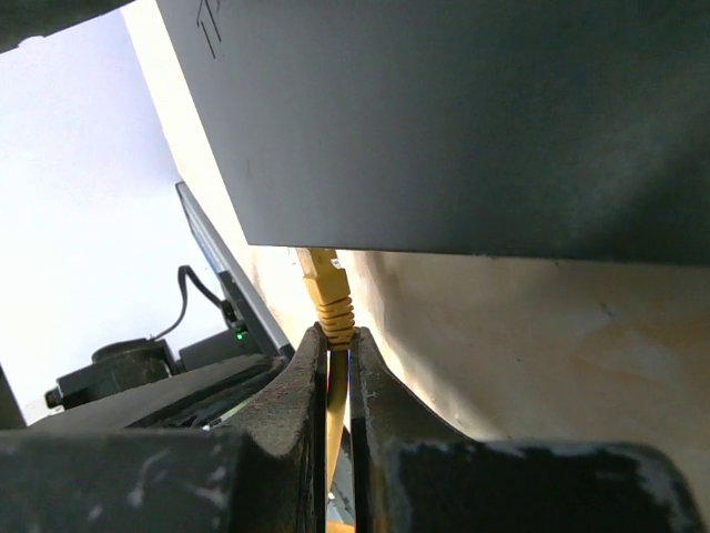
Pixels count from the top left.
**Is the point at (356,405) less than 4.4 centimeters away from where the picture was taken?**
no

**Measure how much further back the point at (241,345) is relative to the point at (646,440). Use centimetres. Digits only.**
32.8

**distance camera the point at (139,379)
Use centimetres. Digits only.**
36.0

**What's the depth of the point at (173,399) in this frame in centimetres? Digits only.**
10.5

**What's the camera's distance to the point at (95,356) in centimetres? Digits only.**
36.4

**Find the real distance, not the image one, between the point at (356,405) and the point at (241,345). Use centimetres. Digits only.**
32.7

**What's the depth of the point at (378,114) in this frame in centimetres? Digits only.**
7.0

